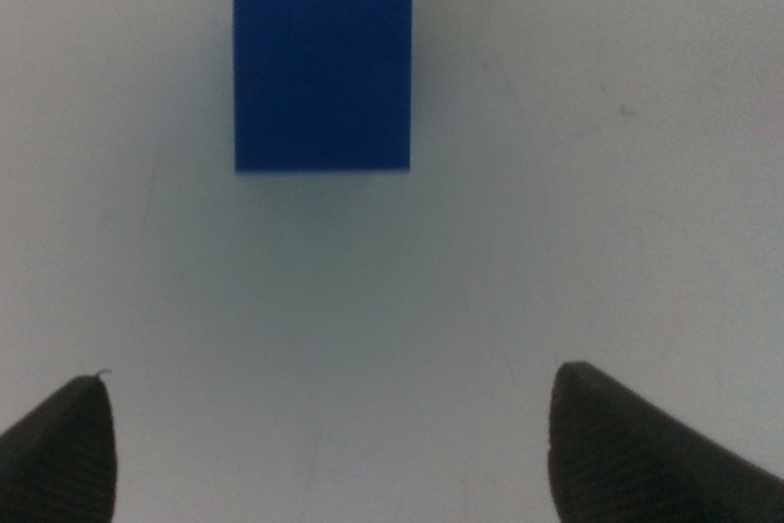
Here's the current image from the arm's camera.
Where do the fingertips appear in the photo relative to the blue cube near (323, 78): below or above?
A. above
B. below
B
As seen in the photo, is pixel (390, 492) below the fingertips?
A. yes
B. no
A
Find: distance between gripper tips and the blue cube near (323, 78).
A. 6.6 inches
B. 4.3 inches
B
